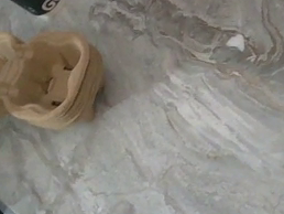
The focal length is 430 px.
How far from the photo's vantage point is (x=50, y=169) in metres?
0.523

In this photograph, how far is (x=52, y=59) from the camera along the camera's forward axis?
1.694 feet

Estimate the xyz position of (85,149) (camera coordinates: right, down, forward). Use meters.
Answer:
(-0.067, 0.049, 0.509)

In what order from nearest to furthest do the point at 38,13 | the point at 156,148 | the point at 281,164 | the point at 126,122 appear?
the point at 281,164 → the point at 156,148 → the point at 126,122 → the point at 38,13

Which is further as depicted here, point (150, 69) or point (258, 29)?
point (150, 69)

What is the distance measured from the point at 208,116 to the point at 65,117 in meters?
0.150

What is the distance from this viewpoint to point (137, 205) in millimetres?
452

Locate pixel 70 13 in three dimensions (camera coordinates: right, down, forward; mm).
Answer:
(-102, -133, 605)

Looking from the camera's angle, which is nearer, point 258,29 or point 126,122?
point 258,29

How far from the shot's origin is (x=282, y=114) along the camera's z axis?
41.3 cm

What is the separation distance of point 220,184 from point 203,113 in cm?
7.7

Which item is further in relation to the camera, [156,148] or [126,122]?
[126,122]

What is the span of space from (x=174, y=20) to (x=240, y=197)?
22.3 centimetres

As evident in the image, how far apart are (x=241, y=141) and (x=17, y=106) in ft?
0.809

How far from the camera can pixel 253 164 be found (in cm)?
40.9

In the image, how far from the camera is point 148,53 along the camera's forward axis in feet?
1.689

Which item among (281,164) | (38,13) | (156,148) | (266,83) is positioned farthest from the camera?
(38,13)

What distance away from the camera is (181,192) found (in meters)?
0.434

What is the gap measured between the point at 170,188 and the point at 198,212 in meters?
0.038

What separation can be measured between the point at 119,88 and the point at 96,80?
4.6 centimetres

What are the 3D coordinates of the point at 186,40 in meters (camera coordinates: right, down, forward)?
(0.051, -0.077, 0.495)

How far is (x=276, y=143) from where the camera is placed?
1.332ft

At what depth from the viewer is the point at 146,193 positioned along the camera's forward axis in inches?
17.80
